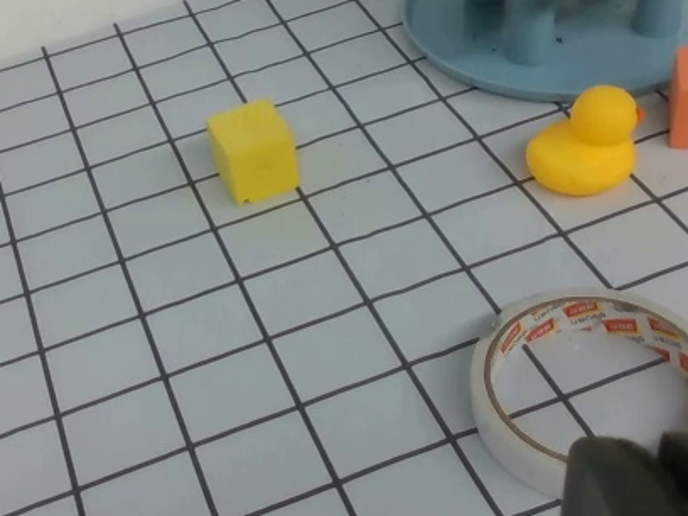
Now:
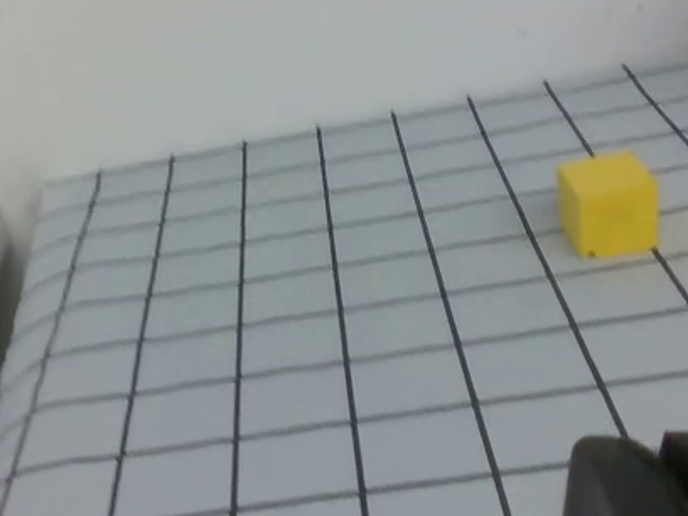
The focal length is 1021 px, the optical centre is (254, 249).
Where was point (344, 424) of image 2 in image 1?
[49, 419]
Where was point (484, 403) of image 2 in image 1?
[172, 375]
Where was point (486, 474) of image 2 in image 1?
[182, 448]
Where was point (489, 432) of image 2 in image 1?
[180, 404]
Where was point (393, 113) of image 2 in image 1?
[44, 49]
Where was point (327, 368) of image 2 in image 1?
[23, 360]
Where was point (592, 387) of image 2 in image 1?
[260, 342]
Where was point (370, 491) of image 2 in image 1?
[83, 487]
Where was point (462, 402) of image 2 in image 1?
[153, 376]
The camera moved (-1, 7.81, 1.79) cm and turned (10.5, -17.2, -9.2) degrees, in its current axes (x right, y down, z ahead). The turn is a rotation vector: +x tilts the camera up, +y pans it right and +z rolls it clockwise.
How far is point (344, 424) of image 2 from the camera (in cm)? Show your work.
In image 1: (49, 419)
Lens distortion: small
With the camera's turn undone = (49, 419) rotated by (-10.5, 17.2, 9.2) degrees = (315, 603)
Disparity in y = 603 - 424 = 179 px
Pixels from centre = 603 - 249 = 354 px
Depth = (focal length * move down - pixels from centre * move ahead) / disparity = (1021 * 7.81 - 354 * 1.79) / 179 = (7974.01 - 633.66) / 179 = 7340.35 / 179 = 41.0 cm
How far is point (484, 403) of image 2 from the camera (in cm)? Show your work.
In image 1: (172, 375)
Lens distortion: small
With the camera's turn undone = (172, 375) rotated by (-10.5, 17.2, 9.2) degrees = (448, 586)
Disparity in y = 586 - 403 = 183 px
Pixels from centre = 586 - 249 = 337 px
Depth = (focal length * move down - pixels from centre * move ahead) / disparity = (1021 * 7.81 - 337 * 1.79) / 183 = (7974.01 - 603.23) / 183 = 7370.78 / 183 = 40.3 cm
